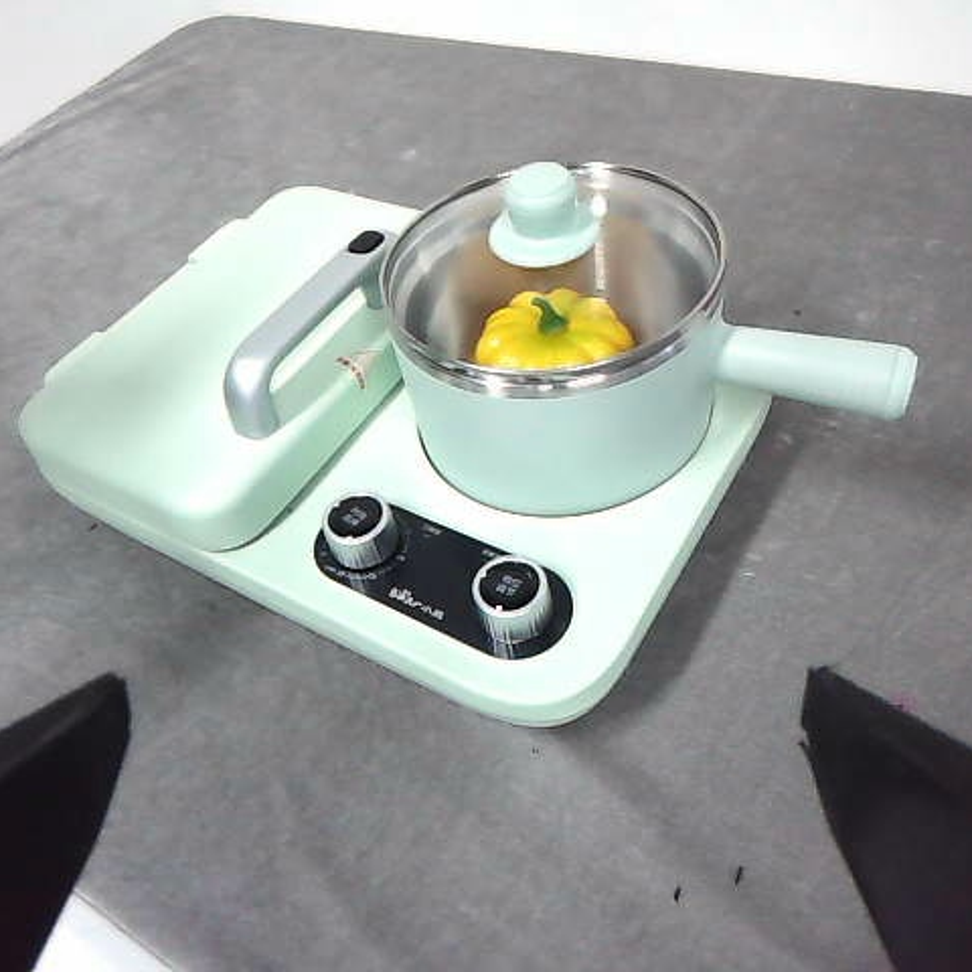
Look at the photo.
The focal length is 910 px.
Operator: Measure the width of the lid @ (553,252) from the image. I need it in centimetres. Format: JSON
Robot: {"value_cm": 10.4}
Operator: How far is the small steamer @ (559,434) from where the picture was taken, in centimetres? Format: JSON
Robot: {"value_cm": 39.5}
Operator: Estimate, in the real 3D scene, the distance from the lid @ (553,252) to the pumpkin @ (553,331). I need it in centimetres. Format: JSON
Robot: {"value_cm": 5.2}
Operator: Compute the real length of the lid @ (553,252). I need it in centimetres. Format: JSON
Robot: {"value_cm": 15.3}
